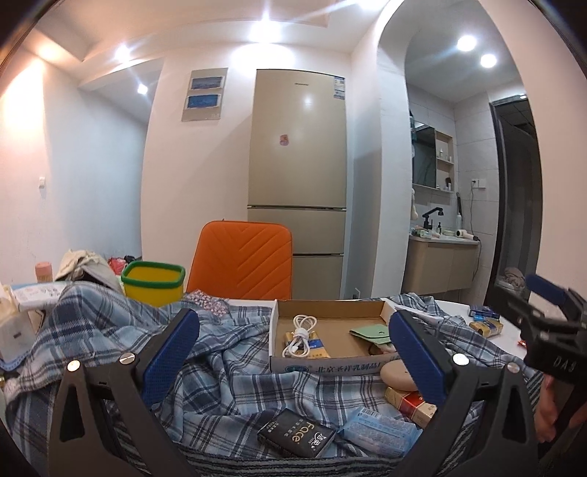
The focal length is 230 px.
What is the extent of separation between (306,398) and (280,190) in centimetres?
100.4

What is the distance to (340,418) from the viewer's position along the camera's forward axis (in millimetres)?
201

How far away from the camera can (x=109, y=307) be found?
6.09 inches

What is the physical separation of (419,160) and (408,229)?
807 mm

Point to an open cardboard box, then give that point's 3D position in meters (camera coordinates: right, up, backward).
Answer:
(330, 363), at (0.050, -0.159, -0.270)

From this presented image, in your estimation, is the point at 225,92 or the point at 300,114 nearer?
the point at 300,114

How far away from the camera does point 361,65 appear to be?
4.266ft

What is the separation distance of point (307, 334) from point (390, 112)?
1.447 metres

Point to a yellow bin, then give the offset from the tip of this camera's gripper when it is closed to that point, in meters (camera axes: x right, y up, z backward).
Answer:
[153,283], offset (-0.262, -0.037, -0.234)

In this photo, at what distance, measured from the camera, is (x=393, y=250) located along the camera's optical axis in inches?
52.27

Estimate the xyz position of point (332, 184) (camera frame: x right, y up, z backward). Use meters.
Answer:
(0.208, 0.319, -1.141)

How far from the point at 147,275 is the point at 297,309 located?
1.132 feet

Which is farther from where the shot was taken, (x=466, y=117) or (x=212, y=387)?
(x=466, y=117)

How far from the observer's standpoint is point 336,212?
1.169 m

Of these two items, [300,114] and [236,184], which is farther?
[236,184]

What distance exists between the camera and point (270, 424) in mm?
173

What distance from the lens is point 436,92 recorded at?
1576 millimetres

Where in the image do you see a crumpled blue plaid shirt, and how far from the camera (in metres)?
[228, 359], 0.293 metres

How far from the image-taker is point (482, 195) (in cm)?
147.4

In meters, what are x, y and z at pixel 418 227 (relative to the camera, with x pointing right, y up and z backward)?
(0.916, 0.129, -1.462)
